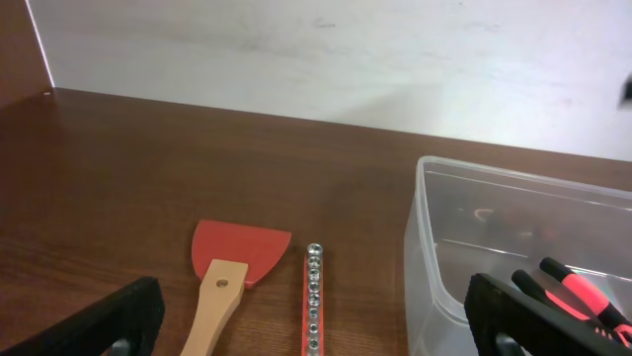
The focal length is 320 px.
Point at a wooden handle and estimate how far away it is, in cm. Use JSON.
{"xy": [222, 282], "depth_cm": 27.5}
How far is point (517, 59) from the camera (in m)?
0.539
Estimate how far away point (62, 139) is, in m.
0.467
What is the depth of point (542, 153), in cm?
61.4
